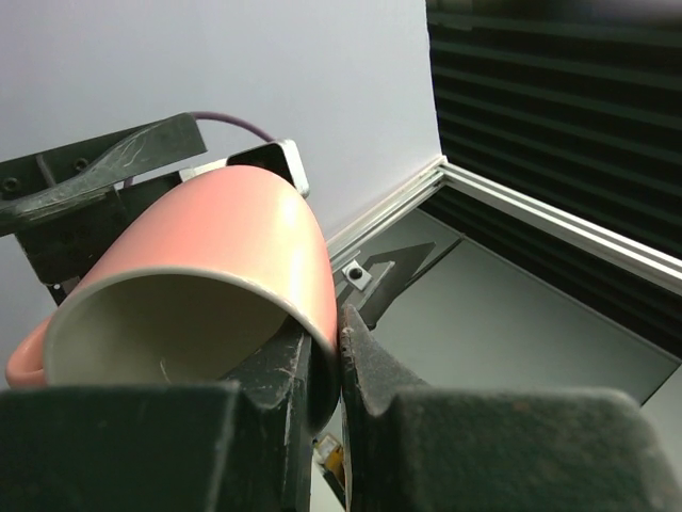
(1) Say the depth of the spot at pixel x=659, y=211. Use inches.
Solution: 76.1in
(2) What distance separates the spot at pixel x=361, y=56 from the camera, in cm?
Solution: 65.0cm
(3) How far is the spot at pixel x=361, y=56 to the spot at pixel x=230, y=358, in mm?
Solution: 612mm
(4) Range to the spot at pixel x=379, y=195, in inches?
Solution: 32.4in
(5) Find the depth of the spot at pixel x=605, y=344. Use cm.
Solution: 250.8cm
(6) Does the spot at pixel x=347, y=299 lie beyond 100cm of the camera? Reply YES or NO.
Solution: NO
